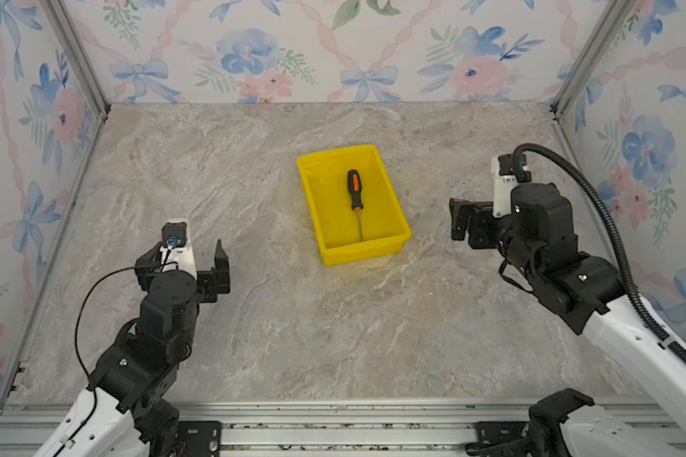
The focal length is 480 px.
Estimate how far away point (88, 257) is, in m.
0.967
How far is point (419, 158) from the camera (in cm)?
111.9
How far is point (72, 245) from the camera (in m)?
0.988
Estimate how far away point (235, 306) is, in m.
0.903
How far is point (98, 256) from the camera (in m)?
0.969
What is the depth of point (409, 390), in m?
0.814
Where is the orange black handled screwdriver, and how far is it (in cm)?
(355, 185), 103.8 cm
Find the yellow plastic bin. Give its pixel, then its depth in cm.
(342, 232), 99.3 cm
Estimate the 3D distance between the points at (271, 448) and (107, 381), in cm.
34.1
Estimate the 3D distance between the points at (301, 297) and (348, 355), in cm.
13.6
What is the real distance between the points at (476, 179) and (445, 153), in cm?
9.3
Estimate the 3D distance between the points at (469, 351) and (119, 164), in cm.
83.7
